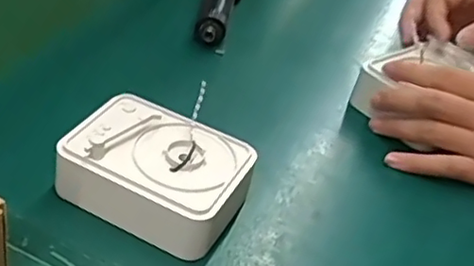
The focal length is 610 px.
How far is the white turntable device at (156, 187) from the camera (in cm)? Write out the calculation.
Edges: (68, 132), (236, 216)
True size ≈ 13.9 cm
Size in pixels = √((236 − 68)² + (216 − 132)²) = 188 px
Depth = focal length × true size / size in pixels = 610 × 13.9 / 188 = 45.1 cm
